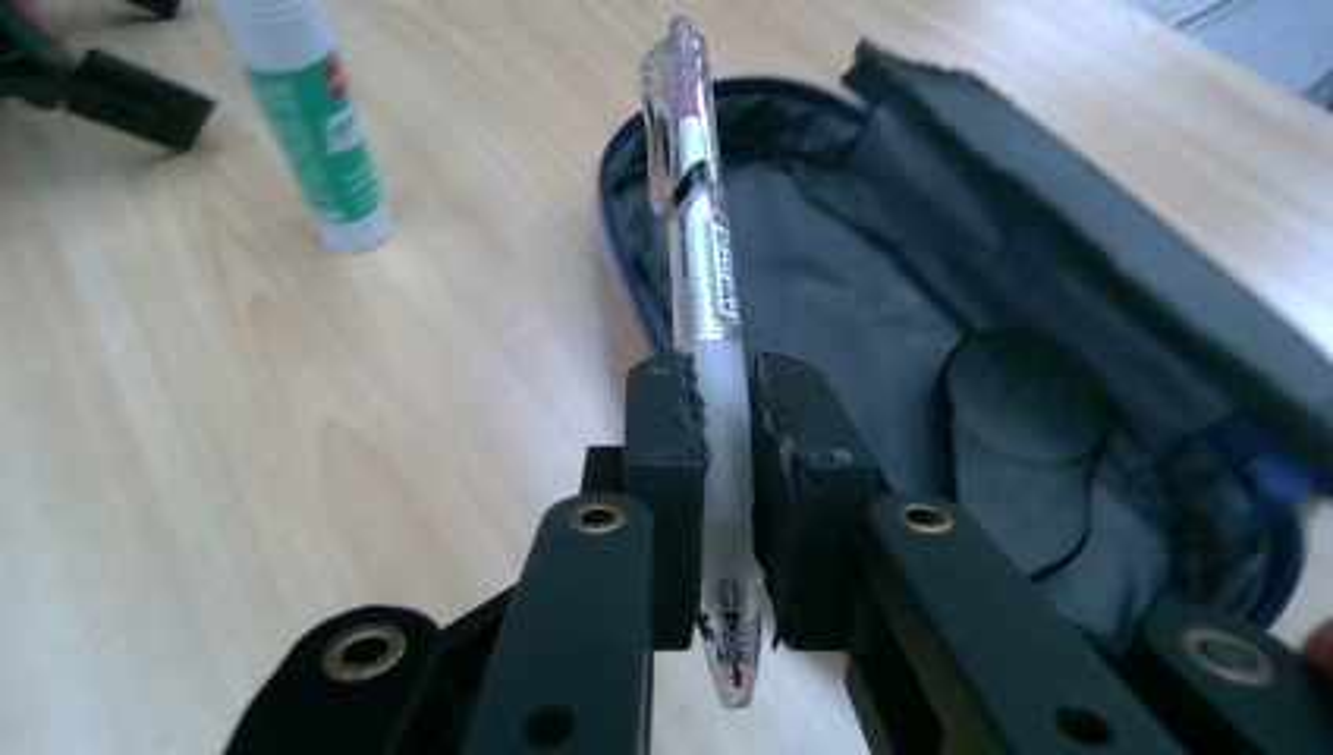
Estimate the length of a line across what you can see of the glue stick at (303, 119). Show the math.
Actual size ≈ 2.5 cm
Opposite edges: (274, 133), (351, 98)
Size in pixels = √((351 - 274)² + (133 - 98)²) = 85 px
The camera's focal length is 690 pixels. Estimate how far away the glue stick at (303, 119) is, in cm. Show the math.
Depth = focal length × actual size / size in pixels = 690 × 2.5 / 85 = 20.3 cm
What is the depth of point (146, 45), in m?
0.30
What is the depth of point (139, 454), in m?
0.20
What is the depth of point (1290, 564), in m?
0.16
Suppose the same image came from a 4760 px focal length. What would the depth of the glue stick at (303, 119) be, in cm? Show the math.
Depth = focal length × actual size / size in pixels = 4760 × 2.5 / 85 = 140.0 cm
